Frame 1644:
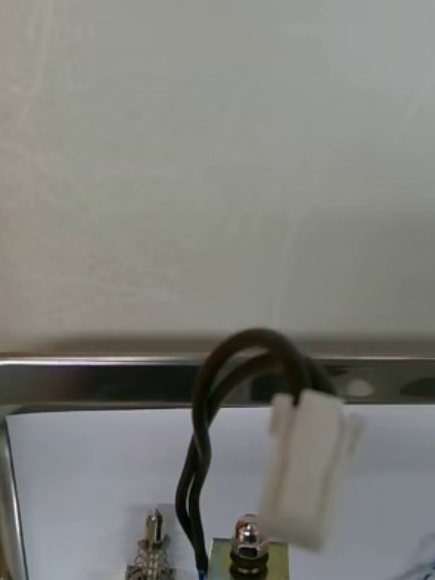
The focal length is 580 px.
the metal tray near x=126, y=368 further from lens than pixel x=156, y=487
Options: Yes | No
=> No
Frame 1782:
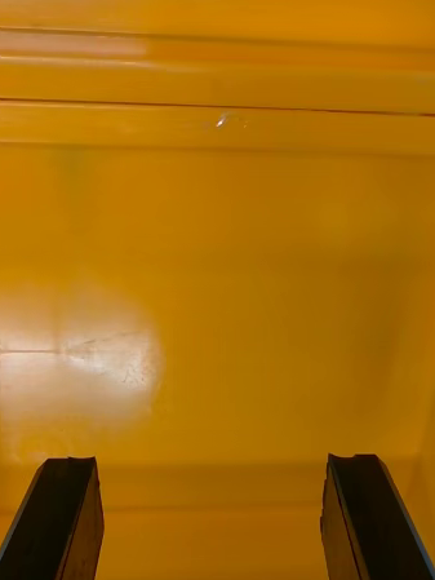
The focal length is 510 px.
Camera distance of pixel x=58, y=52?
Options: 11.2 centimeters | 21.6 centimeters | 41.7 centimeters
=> 21.6 centimeters
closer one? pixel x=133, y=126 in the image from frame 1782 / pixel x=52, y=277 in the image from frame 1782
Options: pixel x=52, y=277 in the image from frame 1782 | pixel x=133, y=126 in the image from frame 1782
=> pixel x=133, y=126 in the image from frame 1782
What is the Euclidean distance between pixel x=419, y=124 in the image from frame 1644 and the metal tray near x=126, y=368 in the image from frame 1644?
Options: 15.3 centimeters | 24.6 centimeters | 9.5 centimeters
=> 9.5 centimeters
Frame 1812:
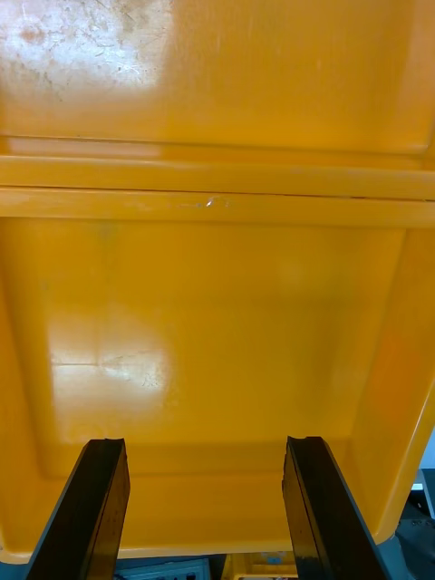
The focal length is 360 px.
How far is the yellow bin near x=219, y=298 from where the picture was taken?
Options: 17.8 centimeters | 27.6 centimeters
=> 27.6 centimeters
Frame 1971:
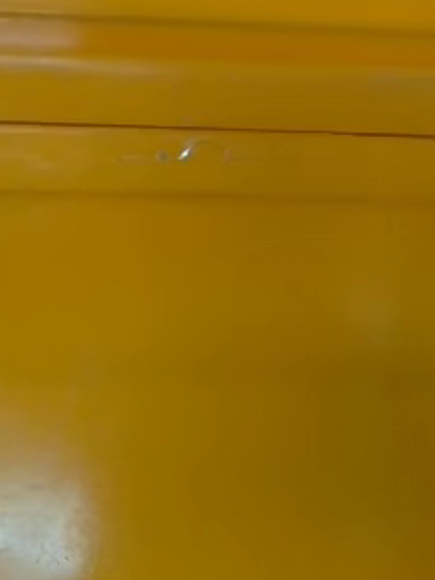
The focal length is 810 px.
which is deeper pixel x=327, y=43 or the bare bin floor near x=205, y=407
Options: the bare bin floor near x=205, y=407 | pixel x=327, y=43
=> the bare bin floor near x=205, y=407
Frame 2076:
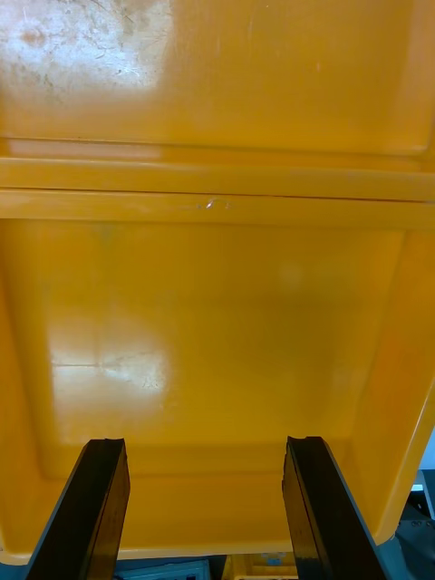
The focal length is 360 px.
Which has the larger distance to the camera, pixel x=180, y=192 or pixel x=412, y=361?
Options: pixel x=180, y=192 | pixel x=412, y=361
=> pixel x=412, y=361
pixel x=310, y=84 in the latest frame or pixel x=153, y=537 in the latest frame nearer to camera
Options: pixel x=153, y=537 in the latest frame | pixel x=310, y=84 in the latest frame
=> pixel x=310, y=84 in the latest frame
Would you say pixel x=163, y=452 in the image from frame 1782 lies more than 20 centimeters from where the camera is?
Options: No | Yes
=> Yes
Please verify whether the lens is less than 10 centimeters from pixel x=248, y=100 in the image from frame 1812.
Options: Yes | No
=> No
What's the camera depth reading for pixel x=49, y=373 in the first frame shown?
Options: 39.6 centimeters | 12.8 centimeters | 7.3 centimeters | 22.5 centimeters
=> 12.8 centimeters
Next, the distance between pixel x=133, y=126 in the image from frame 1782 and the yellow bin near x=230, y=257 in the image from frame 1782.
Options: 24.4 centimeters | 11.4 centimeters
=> 11.4 centimeters
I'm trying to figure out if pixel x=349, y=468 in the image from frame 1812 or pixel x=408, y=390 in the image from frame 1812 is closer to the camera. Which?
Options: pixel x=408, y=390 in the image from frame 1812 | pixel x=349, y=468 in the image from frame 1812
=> pixel x=408, y=390 in the image from frame 1812
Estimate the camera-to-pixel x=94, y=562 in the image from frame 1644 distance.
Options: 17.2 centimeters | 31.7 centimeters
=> 17.2 centimeters
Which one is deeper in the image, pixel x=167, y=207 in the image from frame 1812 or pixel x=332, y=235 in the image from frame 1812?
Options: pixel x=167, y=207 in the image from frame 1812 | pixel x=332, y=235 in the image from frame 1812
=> pixel x=332, y=235 in the image from frame 1812
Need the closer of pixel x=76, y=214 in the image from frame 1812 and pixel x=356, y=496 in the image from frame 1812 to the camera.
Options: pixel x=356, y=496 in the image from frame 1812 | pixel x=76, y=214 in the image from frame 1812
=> pixel x=76, y=214 in the image from frame 1812
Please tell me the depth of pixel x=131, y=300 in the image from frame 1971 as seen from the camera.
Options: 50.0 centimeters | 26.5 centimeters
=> 26.5 centimeters
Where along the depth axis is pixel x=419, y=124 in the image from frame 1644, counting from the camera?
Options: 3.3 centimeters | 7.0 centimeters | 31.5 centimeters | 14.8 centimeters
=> 14.8 centimeters
